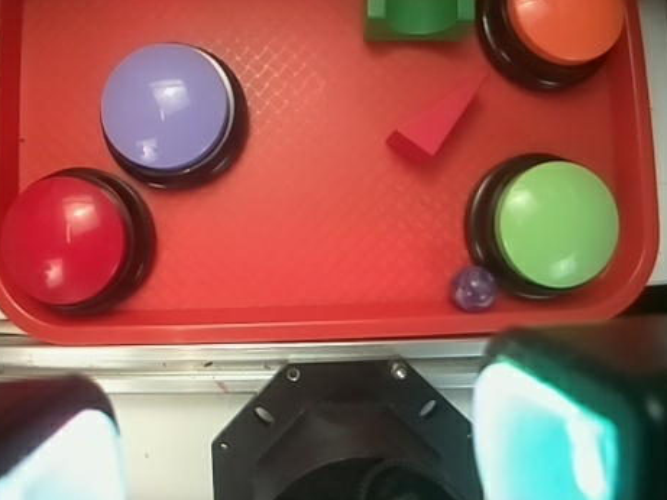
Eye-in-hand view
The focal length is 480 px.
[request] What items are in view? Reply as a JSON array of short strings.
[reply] ["tray", "purple-blue button", "red button", "green button", "orange button", "green block", "red wedge block", "purple marble", "gripper"]
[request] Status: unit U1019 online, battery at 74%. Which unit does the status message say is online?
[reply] The status message says unit U1019 is online.
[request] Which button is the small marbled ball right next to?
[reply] The small marbled ball is right next to the green button.
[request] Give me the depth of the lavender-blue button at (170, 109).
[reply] Its depth is about 0.25 m.
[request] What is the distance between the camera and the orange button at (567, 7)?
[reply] The depth is 0.26 m.
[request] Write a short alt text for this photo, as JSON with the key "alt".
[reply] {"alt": "Top-down view of a tray holding round push buttons, toy blocks and a small ball, with a gripper at the bottom edge"}
